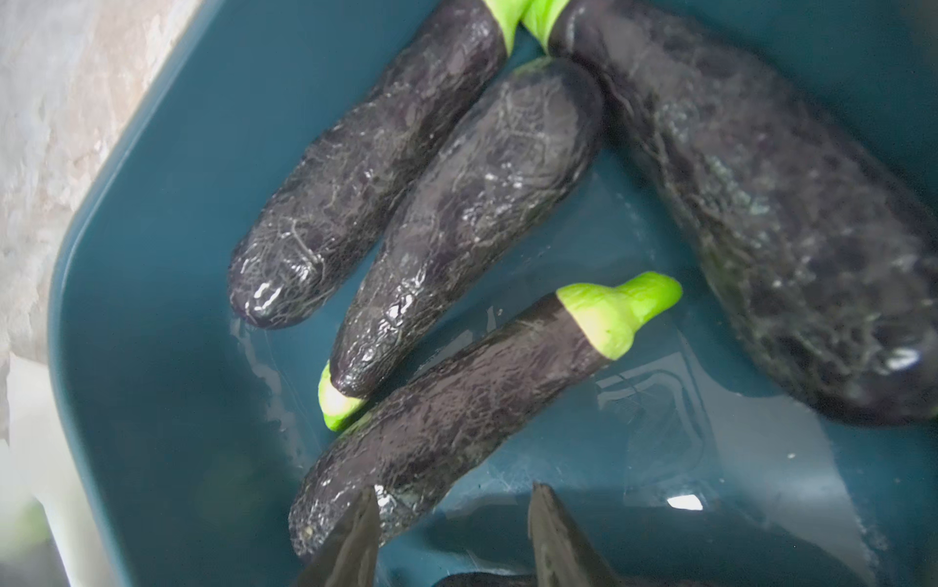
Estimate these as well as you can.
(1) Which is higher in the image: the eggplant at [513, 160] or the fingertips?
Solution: In the image, the eggplant at [513, 160] appears higher than the fingertips.
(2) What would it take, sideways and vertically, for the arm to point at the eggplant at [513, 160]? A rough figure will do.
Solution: Move 16 mm right and 82 mm up to align with the eggplant at [513, 160].
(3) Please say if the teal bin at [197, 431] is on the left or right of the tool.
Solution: It's left for the teal bin at [197, 431].
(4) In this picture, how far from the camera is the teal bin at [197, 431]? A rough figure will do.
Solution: Around 139 mm.
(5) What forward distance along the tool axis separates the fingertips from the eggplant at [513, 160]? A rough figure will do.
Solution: It's 42 mm.
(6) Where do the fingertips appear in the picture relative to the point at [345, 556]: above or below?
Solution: The fingertips appear above the point at [345, 556] in the picture.
